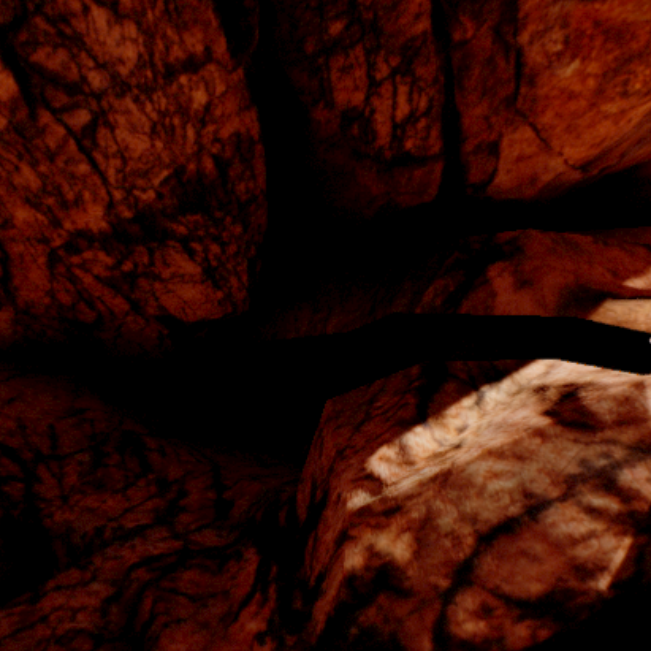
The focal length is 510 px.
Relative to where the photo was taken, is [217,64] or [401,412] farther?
[217,64]

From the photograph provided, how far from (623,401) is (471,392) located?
148 centimetres

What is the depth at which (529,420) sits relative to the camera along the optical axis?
13.6 ft

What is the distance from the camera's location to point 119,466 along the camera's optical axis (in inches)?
275

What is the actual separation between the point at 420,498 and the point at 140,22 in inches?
216

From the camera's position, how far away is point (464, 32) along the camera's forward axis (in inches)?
237

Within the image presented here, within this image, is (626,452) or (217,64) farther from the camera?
(217,64)

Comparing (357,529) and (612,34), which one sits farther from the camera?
(612,34)

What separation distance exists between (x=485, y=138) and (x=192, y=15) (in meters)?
3.73

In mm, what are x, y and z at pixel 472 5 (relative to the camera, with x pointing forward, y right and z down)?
(5883, 1618, -3438)

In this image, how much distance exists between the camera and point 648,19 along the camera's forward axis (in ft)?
18.3

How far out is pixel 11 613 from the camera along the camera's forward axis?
5182mm

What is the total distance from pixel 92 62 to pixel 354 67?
2912mm

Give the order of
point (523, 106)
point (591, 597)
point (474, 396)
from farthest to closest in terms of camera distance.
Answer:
point (523, 106), point (474, 396), point (591, 597)

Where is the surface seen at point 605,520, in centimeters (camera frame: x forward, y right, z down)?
(328, 191, 133)

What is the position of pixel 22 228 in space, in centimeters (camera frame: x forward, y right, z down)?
(739, -424, -130)

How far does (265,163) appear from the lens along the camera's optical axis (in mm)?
6724

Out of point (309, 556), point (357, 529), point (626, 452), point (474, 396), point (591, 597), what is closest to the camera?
point (591, 597)

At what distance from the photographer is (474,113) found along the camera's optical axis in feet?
21.6

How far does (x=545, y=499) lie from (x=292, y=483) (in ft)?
11.1

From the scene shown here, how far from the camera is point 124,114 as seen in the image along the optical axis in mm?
6234

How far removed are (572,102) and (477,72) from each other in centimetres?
120

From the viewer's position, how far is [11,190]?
6991 millimetres
